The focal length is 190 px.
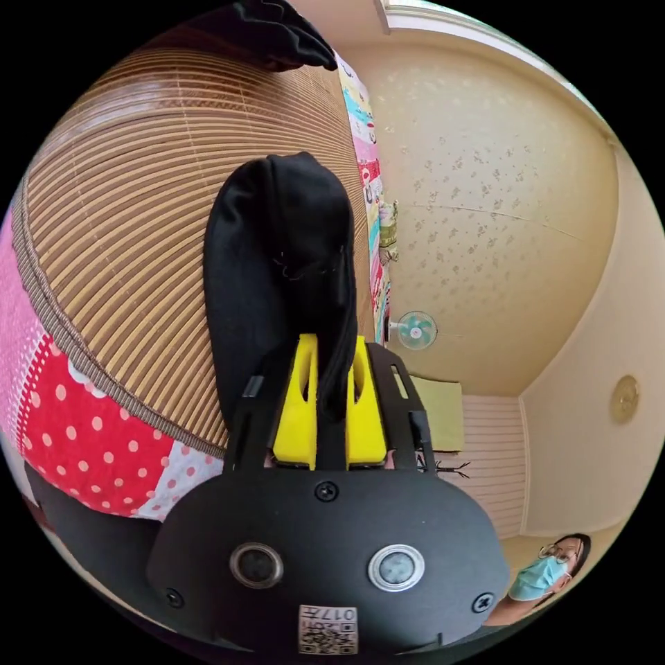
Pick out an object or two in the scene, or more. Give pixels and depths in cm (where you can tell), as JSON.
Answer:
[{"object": "black pants", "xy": [277, 277]}, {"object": "small fan", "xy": [415, 331], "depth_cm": 188.3}, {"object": "woven mat", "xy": [125, 207]}, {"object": "patchwork sheet", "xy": [77, 429]}]

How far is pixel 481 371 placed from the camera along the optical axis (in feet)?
8.047

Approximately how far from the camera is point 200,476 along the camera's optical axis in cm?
17.1

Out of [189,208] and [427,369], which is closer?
[189,208]

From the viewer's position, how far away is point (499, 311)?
1735 mm

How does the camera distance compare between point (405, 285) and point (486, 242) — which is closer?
point (486, 242)

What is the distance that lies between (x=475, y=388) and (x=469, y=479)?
1.493 m

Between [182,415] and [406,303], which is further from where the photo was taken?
[406,303]

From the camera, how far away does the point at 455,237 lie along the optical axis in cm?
139.7

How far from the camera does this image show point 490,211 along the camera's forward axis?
1107 mm

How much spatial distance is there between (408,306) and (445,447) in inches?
79.00

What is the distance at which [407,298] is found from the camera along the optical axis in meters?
1.999

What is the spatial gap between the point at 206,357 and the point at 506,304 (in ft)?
8.247

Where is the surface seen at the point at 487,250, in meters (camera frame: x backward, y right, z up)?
(-1.357, 1.377, 0.815)

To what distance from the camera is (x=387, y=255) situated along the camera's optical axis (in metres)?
1.475

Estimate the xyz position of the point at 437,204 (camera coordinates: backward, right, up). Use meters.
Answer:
(-1.245, 0.824, 1.103)

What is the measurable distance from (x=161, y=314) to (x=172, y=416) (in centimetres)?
10.0

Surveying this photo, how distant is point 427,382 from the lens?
2788 millimetres
